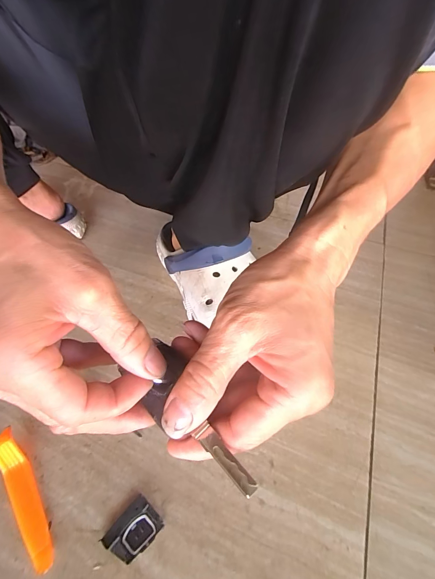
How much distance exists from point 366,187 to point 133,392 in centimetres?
18.8

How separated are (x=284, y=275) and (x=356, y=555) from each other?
0.754 ft

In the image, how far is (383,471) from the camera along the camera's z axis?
27.7 centimetres

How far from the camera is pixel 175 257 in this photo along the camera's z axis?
35.3 cm

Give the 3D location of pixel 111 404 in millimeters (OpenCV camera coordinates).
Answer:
(-54, 59, 155)

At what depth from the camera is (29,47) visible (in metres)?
0.285

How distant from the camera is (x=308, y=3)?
0.288ft

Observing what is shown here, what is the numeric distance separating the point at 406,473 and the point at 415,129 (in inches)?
11.11

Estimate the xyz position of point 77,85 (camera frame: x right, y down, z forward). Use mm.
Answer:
(-137, -199, 298)

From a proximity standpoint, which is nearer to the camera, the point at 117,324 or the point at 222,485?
the point at 117,324

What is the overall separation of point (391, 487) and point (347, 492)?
0.040 m

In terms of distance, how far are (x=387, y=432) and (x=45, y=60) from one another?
48.6 centimetres

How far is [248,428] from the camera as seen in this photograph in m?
0.154

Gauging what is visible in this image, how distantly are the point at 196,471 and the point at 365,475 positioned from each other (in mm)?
149

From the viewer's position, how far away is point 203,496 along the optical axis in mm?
256

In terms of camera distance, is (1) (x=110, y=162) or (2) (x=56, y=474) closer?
(2) (x=56, y=474)

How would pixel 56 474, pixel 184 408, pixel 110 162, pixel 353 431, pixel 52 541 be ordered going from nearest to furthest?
1. pixel 184 408
2. pixel 52 541
3. pixel 56 474
4. pixel 353 431
5. pixel 110 162

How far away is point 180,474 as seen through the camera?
0.266m

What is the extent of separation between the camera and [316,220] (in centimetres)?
18.9

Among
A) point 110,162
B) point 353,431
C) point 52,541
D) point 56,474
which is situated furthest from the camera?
point 110,162

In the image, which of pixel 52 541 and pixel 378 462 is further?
pixel 378 462

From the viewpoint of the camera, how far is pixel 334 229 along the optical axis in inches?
7.29

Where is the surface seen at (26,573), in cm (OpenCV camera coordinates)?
(-13.7, 20.4, 21.5)
